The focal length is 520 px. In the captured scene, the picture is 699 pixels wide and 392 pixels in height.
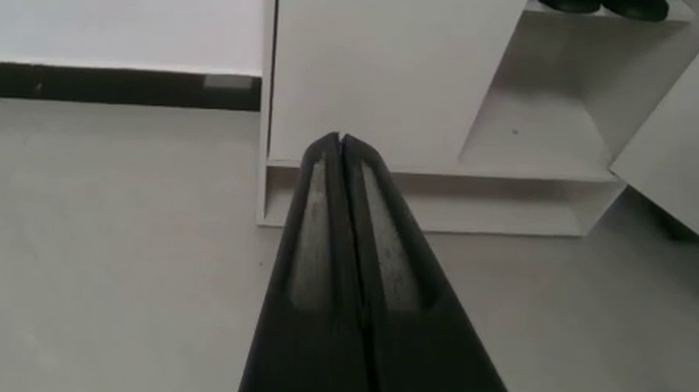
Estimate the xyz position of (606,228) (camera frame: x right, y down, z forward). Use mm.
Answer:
(457, 57, 972)

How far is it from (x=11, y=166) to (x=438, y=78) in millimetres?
716

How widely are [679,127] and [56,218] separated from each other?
2.980ft

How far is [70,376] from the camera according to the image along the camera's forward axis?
2.113ft

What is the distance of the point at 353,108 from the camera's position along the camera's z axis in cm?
65.3

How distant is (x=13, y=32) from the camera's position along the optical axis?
82.7cm

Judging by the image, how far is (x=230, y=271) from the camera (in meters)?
0.78

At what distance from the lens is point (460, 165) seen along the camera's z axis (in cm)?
77.8

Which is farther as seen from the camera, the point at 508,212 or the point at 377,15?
the point at 508,212

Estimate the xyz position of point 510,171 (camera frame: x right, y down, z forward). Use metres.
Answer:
(0.235, -0.038, 0.789)

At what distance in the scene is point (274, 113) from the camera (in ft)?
2.10

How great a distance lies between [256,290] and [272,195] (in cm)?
15.2

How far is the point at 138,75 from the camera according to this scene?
91.1 centimetres

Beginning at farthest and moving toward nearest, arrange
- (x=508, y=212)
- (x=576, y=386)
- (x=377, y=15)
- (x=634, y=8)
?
(x=508, y=212) > (x=576, y=386) > (x=634, y=8) > (x=377, y=15)

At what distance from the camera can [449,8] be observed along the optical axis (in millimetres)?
564

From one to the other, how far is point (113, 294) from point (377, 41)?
50.9 cm

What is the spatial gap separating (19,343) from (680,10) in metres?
0.98

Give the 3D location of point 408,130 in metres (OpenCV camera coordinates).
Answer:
(0.077, -0.088, 0.694)

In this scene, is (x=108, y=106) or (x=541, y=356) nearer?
(x=541, y=356)

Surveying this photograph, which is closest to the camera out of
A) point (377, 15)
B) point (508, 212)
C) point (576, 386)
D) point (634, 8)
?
point (377, 15)

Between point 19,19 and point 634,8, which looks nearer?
point 634,8

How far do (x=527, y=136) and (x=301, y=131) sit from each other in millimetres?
386

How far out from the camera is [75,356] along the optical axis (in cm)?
65.9
